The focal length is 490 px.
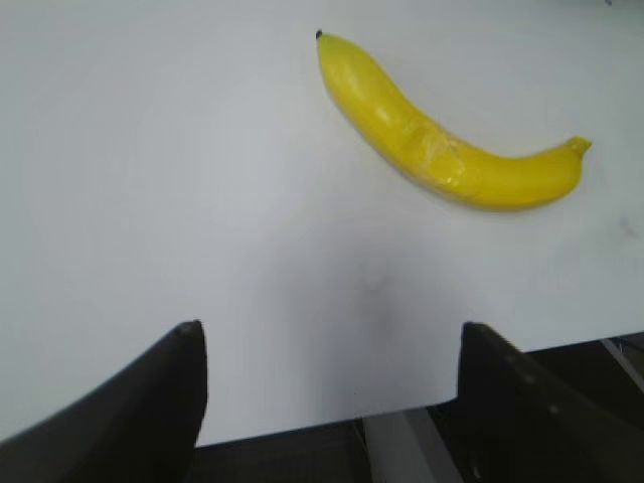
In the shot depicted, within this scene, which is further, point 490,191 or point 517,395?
point 490,191

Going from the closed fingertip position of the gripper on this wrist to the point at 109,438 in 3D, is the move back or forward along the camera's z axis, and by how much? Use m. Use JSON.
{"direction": "back", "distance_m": 0.048}

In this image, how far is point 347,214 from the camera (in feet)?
1.063

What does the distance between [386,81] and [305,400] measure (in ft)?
0.679

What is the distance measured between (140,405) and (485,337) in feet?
0.229

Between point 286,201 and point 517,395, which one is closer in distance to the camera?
point 517,395

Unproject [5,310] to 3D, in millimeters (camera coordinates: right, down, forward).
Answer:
(-193, 52, 305)

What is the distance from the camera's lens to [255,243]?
31.9 cm

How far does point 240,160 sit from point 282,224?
0.049m

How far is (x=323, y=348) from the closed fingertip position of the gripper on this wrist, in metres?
0.208

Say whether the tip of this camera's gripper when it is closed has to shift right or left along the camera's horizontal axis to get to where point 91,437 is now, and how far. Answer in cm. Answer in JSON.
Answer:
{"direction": "left", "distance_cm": 3.6}

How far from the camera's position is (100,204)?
310mm

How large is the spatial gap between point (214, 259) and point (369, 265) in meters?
0.101

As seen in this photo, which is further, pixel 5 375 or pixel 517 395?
pixel 5 375

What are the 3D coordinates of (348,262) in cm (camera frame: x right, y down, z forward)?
(1.7, 2.4, 32.4)

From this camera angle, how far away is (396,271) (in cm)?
32.7

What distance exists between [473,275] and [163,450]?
272 millimetres

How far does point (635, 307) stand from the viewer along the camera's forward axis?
0.343 metres

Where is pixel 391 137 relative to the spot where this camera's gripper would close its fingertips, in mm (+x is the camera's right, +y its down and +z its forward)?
(39, -88, 176)

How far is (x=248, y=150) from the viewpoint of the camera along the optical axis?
31.8cm

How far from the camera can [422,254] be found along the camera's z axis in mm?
329

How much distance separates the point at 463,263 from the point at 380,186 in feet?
0.248

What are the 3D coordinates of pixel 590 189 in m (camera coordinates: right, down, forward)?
(0.182, -0.024, 0.339)

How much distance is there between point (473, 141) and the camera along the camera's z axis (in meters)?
0.332

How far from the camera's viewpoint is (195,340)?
0.109 meters
